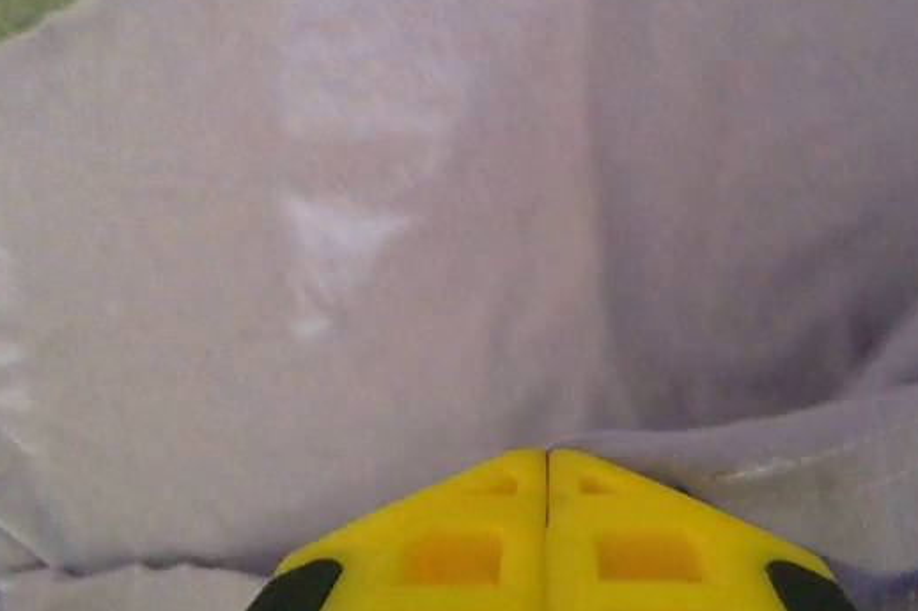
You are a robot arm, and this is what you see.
Along where the gripper points, the separation between its tips and the T-shirt near <422, 160> is 112 mm.
In the gripper's frame, the T-shirt near <422, 160> sits relative to its pointing line, up or down, at 4 mm up.
In this image, the T-shirt near <422, 160> sits on the gripper's left.
